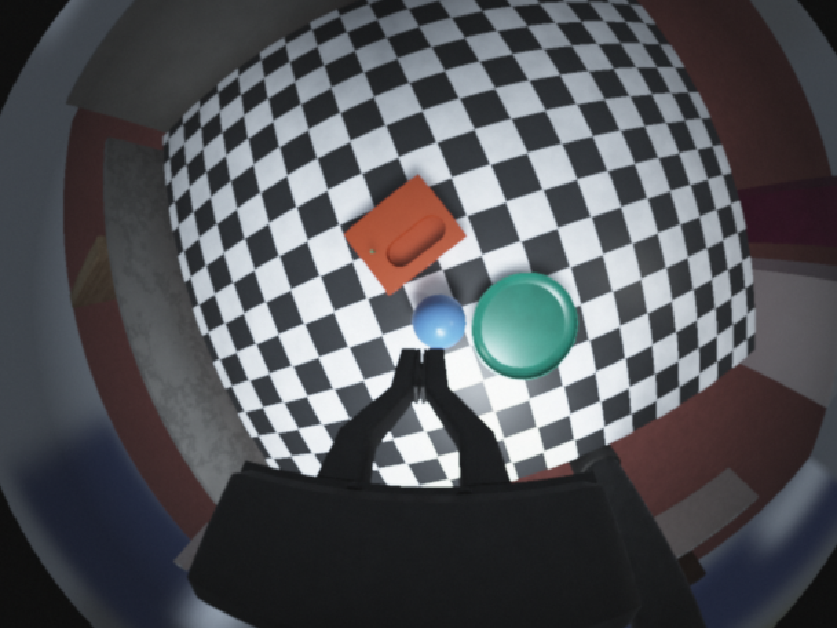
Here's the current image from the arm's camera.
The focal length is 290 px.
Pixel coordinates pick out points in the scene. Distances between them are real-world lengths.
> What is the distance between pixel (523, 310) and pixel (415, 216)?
about 19.4cm
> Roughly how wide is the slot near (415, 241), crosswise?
about 3.6cm
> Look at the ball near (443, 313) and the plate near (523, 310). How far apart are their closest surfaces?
about 1.1cm
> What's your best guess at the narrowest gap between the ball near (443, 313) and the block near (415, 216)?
about 3.2cm
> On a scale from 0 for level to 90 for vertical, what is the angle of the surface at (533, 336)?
about 0 degrees
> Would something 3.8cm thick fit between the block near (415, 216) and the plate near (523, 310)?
yep
